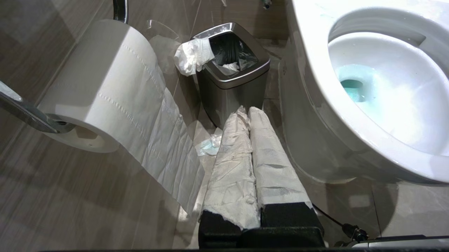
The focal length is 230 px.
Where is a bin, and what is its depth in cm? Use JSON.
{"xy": [233, 89], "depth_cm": 64.4}
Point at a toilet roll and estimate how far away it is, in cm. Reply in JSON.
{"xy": [108, 95], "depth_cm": 17.5}
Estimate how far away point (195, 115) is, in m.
0.875
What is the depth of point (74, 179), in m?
0.278
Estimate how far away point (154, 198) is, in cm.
53.4
